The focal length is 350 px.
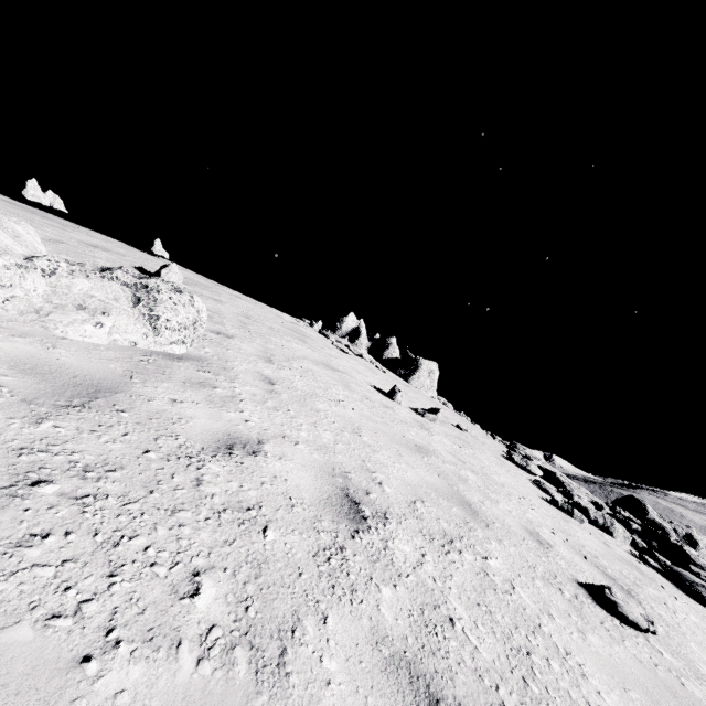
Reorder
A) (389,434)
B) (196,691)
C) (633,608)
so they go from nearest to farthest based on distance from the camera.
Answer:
(196,691), (633,608), (389,434)

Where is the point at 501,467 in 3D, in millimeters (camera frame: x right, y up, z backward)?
(3753, -2888, -8930)

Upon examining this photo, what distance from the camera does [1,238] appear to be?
12.0 ft

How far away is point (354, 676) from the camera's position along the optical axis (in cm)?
144

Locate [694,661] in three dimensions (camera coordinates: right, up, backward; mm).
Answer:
(3242, -2927, -3352)

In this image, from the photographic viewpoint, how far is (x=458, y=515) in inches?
152

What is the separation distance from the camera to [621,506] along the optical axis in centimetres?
2784

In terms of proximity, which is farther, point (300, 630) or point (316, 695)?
point (300, 630)

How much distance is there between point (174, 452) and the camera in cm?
240

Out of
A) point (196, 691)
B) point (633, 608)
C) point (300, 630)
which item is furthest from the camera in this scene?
point (633, 608)

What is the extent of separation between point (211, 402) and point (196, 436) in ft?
2.88

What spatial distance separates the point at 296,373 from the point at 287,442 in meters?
3.33

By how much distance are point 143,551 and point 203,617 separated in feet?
1.32

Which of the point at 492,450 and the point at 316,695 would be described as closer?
the point at 316,695

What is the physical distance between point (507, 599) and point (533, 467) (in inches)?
381

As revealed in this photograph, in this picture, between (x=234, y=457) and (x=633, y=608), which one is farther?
(x=633, y=608)

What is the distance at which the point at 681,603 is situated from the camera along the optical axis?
523 centimetres

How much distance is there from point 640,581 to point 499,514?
263cm

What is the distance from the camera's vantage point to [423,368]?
86.1ft

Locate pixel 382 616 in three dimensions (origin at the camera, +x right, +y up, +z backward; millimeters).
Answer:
(153, -1376, -1847)

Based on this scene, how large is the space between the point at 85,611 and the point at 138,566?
0.84 ft

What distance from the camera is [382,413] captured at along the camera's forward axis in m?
7.38

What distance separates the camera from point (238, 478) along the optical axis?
2471 millimetres
